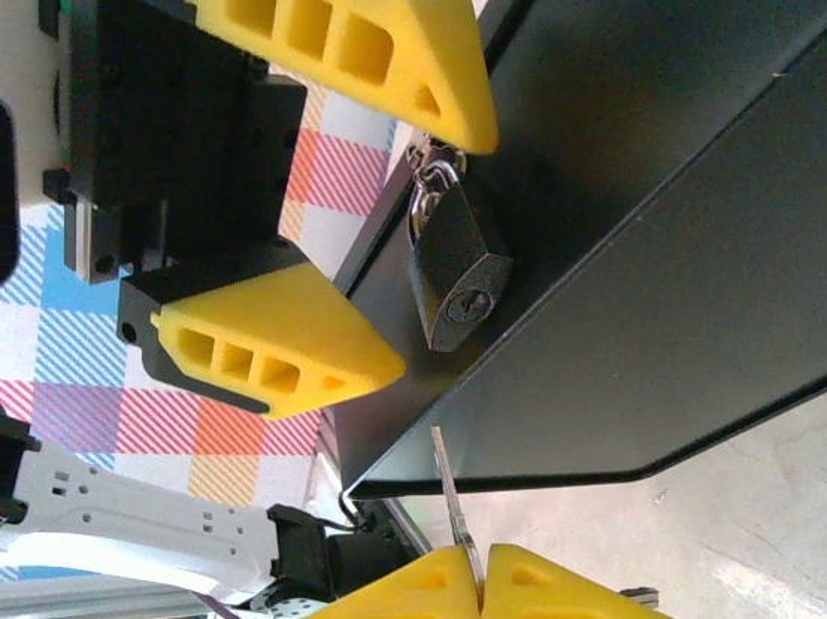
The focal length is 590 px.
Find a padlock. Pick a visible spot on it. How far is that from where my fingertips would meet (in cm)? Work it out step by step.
Where the fingertips would meet: pixel (480, 580), depth ~ 9.3 cm
Padlock: pixel (463, 261), depth ~ 13.4 cm
Forward = object depth - fingertip depth = 13.4 - 9.3 = 4.1 cm
Right of the fingertips ~ -0.3 cm
Down from the fingertips ~ -5.7 cm
Total distance = sqrt(forward**2 + right**2 + down**2) = sqrt(4.1**2 + (-0.3)**2 + (-5.7)**2) = 7.0 cm
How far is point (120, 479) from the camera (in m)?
0.39
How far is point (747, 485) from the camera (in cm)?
27.0
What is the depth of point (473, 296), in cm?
13.7
